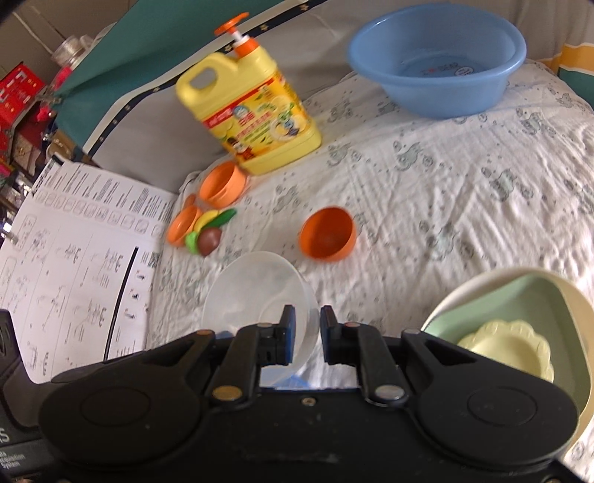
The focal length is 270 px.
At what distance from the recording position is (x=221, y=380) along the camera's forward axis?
60 millimetres

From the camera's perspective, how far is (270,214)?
41.8 centimetres

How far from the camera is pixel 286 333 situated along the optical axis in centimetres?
10.1

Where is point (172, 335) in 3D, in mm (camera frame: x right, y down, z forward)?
(-227, 151, 406)

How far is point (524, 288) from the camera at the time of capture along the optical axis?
18.1 centimetres

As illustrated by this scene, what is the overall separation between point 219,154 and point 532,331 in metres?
0.677

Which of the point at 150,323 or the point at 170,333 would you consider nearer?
the point at 170,333

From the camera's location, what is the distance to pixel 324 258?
28.7 cm

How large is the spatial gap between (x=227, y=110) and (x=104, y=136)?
496 mm

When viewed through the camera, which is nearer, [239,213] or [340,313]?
[340,313]

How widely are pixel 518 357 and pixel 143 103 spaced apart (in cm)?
76.0

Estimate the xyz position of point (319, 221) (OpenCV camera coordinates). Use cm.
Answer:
(1.4, -2.8, 32.5)

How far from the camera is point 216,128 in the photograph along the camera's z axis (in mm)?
396

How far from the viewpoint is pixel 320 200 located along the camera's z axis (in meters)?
0.374

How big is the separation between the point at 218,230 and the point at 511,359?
446 millimetres

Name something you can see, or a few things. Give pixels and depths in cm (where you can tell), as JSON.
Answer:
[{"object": "clear bowl", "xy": [260, 293]}, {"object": "pale yellow scalloped plate", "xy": [508, 349], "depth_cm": 17.1}, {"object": "green bin", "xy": [519, 316], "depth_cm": 18.0}]

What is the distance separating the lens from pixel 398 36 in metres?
0.370

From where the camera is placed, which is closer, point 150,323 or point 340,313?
point 340,313
